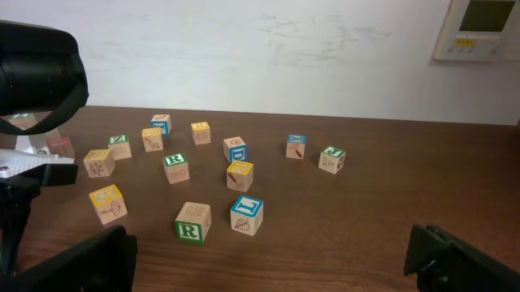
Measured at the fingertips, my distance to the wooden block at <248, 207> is 21 cm.
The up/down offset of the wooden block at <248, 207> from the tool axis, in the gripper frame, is 12 cm down.
